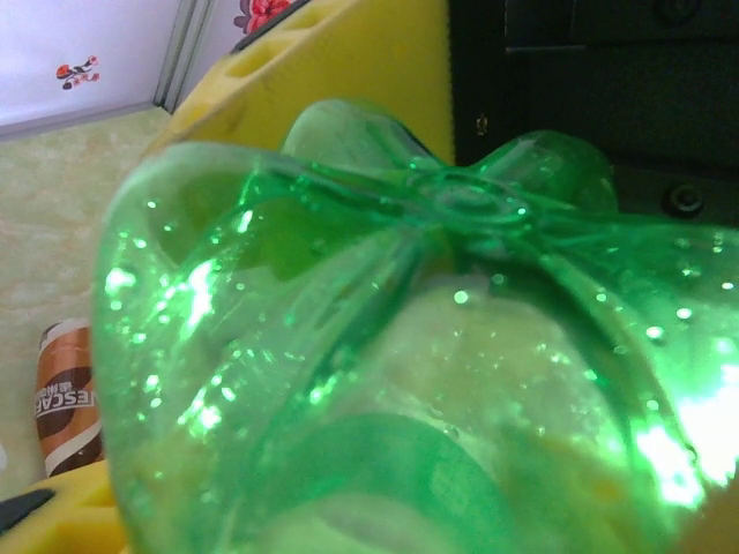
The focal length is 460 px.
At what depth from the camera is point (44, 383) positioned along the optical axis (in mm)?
343

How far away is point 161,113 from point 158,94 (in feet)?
0.187

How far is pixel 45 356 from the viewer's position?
0.355 m

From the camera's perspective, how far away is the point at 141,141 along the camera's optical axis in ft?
2.168

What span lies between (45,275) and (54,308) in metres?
0.042

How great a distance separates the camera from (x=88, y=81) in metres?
0.616

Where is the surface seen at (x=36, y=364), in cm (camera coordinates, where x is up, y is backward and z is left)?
(-7.7, -39.2, 29.1)

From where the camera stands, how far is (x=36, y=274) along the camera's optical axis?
0.445m

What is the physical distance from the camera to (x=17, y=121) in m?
0.558

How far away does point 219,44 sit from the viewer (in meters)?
0.716

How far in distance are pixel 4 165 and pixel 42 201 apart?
0.061m

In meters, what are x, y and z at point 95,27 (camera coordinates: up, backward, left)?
(0.317, -0.570, 0.348)

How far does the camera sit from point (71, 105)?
0.617m

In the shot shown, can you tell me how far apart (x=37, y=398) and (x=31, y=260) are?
0.178m

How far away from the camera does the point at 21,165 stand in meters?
0.519

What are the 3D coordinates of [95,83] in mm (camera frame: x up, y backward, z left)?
(270, -629, 384)
